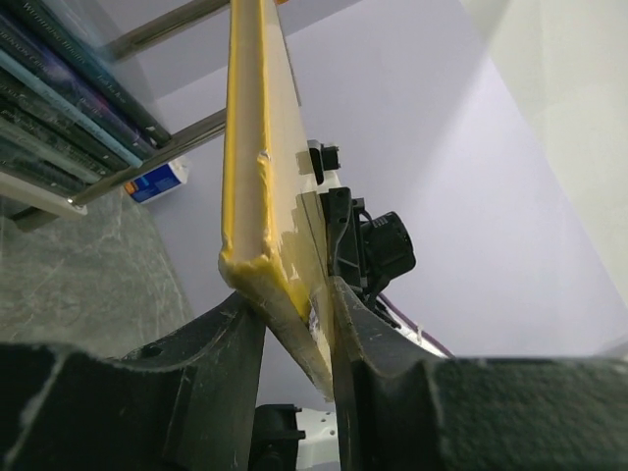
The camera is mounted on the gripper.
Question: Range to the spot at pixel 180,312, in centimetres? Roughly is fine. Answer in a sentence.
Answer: The camera sees the spot at pixel 180,312 at a depth of 74 cm.

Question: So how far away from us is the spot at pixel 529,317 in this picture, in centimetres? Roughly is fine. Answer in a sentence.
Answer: The depth of the spot at pixel 529,317 is 85 cm.

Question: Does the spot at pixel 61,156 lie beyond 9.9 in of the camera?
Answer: Yes

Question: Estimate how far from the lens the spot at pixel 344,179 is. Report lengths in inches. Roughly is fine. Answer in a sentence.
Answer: The spot at pixel 344,179 is at a depth of 35 in.

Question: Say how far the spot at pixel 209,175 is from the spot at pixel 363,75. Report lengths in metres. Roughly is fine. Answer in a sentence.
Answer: The spot at pixel 209,175 and the spot at pixel 363,75 sit about 0.44 m from each other.

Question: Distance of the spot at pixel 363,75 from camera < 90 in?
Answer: Yes

